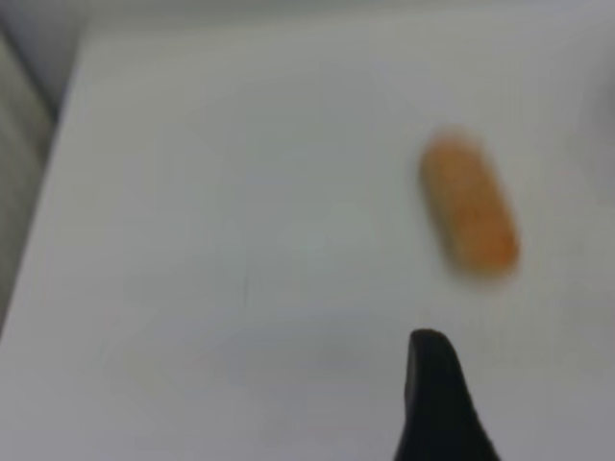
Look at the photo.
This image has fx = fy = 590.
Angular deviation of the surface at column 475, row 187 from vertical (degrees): 81
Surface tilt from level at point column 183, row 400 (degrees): 0
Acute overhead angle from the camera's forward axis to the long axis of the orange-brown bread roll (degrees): 4
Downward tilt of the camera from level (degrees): 55
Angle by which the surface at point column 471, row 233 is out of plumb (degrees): 73
